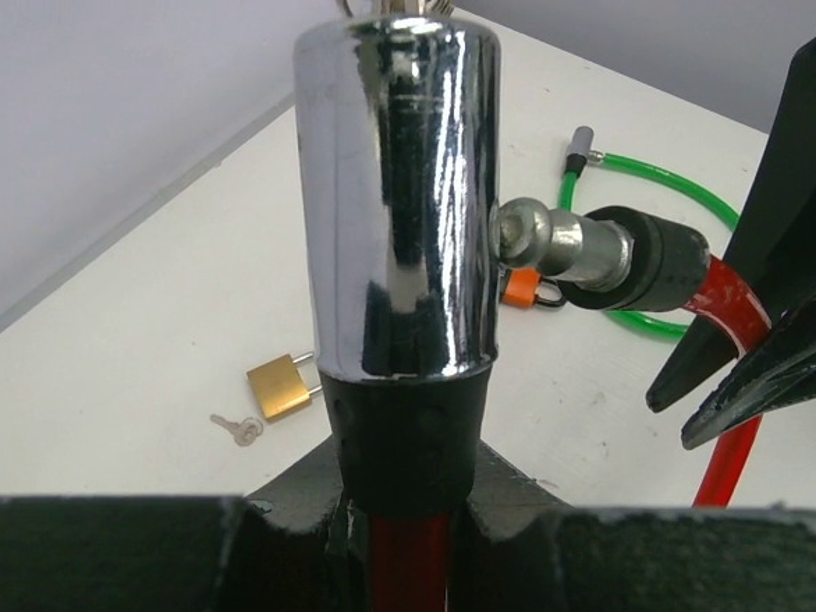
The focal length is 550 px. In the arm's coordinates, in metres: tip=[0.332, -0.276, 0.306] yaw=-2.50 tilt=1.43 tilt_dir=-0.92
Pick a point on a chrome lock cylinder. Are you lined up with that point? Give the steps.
Chrome lock cylinder: at (403, 195)
Going straight down, the gripper lands at: (420, 574)
Gap right in the image ~ 0.002 m
Gap up in the image ~ -0.017 m (as if seen from straight overhead; perspective puts the point's pixel above the landing spot)
Image right, in the arm's axes = (cos(yaw), sin(yaw)) = (cos(-2.50), sin(-2.50)) = (-0.801, -0.598)
Image up, in the arm's axes = (-sin(yaw), cos(yaw)) = (0.598, -0.801)
Move = gap right * image right + gap up * image up = 0.002 * (-0.801, -0.598) + (-0.017) * (0.598, -0.801) = (-0.012, 0.012) m
Target = tip + move = (0.332, -0.276) + (-0.012, 0.012) = (0.320, -0.264) m
Distance to move = sqrt((-0.012)**2 + 0.012**2) = 0.017 m
Lined up (within 0.02 m)? 0.017 < 0.02, so yes
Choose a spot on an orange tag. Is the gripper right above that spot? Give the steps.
Orange tag: at (521, 289)
Going straight down, the gripper lands at: (420, 574)
Gap right in the image ~ 0.089 m
Gap up in the image ~ 0.234 m
Image right, in the arm's axes = (cos(yaw), sin(yaw)) = (cos(-2.50), sin(-2.50)) = (-0.801, -0.598)
Image up, in the arm's axes = (-sin(yaw), cos(yaw)) = (0.598, -0.801)
Move = gap right * image right + gap up * image up = 0.089 * (-0.801, -0.598) + 0.234 * (0.598, -0.801) = (0.069, -0.241) m
Target = tip + move = (0.332, -0.276) + (0.069, -0.241) = (0.401, -0.517) m
Distance to move = sqrt(0.069**2 + (-0.241)**2) = 0.251 m
Lined up (within 0.02 m)? 0.251 >= 0.02, so no
